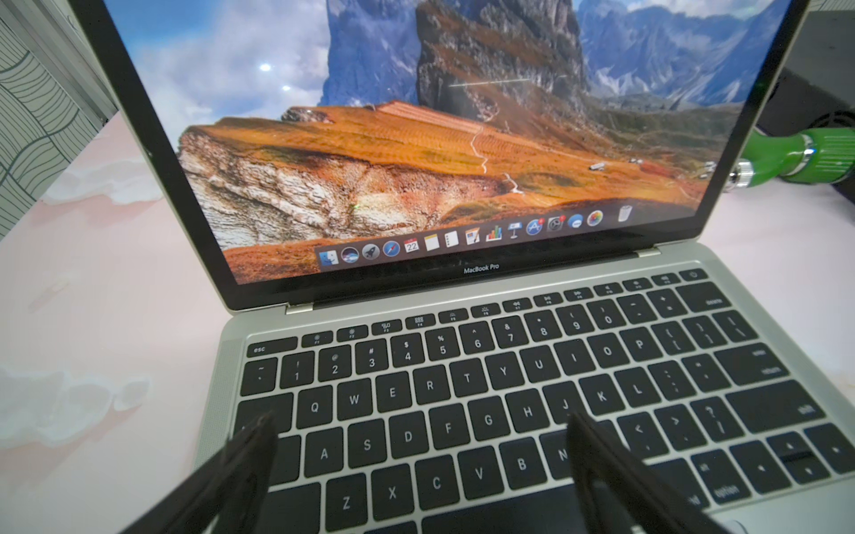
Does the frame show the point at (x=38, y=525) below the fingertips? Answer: Yes.
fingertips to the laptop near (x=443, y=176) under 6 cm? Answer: No.
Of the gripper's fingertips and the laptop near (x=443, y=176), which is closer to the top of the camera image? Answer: The laptop near (x=443, y=176).
